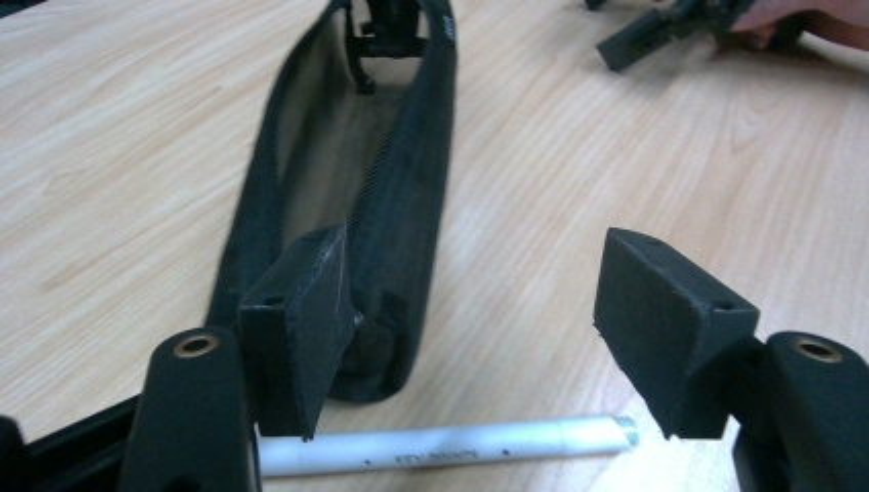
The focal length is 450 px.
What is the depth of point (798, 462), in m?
0.054
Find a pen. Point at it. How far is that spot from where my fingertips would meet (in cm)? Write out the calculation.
Where the fingertips would meet: pixel (472, 275), depth ≈ 11.4 cm
Pen: pixel (441, 443), depth ≈ 15.7 cm
Ahead = object depth - fingertip depth = 15.7 - 11.4 = 4.3 cm
Right of the fingertips ≈ -0.7 cm
Down from the fingertips ≈ 6.2 cm
Total distance = √(ahead² + right² + down²) = √(4.3² + (-0.7)² + 6.2²) = 7.6 cm
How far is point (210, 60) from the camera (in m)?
0.300
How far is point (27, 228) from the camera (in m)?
0.216
